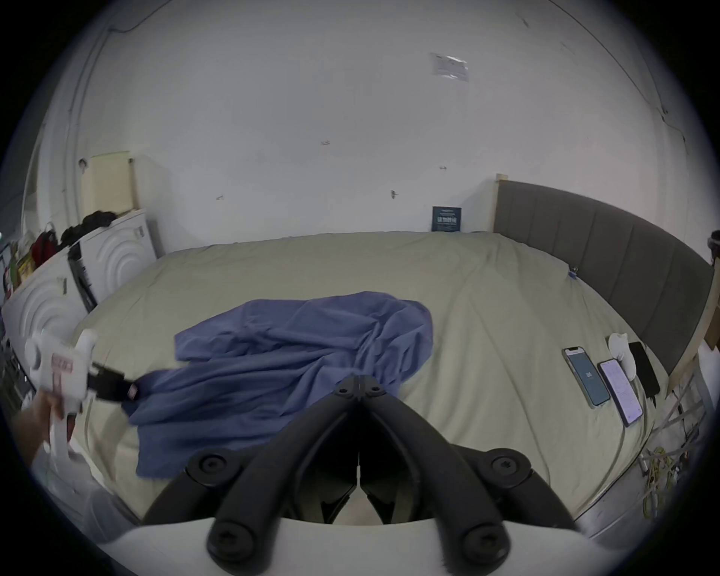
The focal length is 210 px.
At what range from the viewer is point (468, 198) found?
3.410 ft

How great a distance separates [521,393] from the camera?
24.0 centimetres

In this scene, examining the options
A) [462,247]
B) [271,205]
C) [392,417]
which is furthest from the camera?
[271,205]

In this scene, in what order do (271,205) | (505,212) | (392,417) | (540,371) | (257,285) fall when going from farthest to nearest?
(271,205), (505,212), (257,285), (540,371), (392,417)

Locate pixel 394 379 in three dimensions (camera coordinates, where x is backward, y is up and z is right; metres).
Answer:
(-0.279, -0.128, 0.048)

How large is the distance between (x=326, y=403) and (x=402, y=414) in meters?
0.032

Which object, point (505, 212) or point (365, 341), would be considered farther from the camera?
point (505, 212)

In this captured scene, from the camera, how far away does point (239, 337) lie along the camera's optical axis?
329mm

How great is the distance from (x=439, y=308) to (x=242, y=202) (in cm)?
114.7

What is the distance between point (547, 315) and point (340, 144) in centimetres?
109.7

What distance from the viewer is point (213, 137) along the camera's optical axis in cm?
81.8

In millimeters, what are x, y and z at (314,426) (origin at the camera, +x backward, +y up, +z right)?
(-66, -50, -17)

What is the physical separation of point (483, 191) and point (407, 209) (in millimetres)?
477

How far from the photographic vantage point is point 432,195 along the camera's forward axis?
3.418 feet

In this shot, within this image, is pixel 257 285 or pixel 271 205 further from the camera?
pixel 271 205

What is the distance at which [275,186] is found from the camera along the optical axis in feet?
3.258

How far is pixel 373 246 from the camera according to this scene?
80.7cm

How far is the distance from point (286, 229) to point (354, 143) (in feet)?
1.922

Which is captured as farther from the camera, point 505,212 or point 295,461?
point 505,212

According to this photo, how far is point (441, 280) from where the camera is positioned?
1.771 feet

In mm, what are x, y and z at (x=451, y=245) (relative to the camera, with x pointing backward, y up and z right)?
(-787, 170, 364)

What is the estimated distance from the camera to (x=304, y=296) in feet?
1.642

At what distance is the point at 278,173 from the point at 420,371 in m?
1.112
